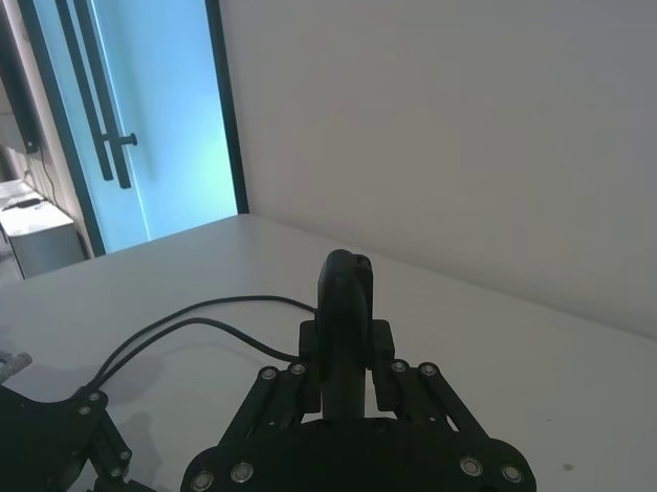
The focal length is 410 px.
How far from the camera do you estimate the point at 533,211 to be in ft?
1.48

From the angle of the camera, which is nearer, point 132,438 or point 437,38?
point 132,438

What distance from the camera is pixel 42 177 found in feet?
9.81

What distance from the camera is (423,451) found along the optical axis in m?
0.11

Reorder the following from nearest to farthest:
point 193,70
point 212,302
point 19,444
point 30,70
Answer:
1. point 19,444
2. point 212,302
3. point 193,70
4. point 30,70

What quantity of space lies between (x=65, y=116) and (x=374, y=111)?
215.4cm

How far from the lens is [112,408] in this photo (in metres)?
0.35

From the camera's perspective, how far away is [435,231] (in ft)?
1.83

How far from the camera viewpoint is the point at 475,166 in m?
0.48

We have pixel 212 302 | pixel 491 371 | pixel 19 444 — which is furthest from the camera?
pixel 212 302

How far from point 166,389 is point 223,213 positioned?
75.2 centimetres

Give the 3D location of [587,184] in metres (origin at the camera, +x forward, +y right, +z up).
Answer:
(0.405, 0.255, 0.060)

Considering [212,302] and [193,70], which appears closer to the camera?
[212,302]

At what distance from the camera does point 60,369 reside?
0.40m

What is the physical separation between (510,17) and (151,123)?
3.760ft

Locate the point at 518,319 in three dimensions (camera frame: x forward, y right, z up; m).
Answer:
(0.445, 0.204, -0.080)

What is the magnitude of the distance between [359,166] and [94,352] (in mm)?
417

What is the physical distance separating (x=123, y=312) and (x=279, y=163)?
386 millimetres

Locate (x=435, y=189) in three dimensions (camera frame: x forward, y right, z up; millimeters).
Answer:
(535, 138, 73)

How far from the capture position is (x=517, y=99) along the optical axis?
427 millimetres

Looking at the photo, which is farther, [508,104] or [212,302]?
[212,302]

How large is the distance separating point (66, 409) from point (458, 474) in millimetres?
247

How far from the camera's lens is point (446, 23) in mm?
453
